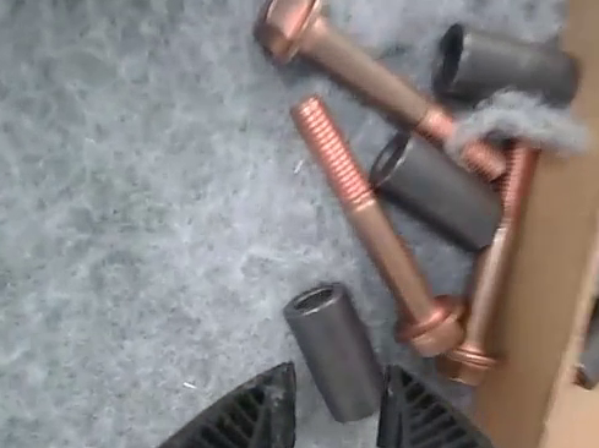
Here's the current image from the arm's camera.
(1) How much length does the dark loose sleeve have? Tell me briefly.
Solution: Probably 1.5 in.
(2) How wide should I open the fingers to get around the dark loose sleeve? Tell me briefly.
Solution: My estimate is 0.7 in.
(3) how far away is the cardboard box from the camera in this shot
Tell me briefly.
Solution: Roughly 5.5 in.
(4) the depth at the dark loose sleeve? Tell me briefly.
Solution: 5.8 in or so.
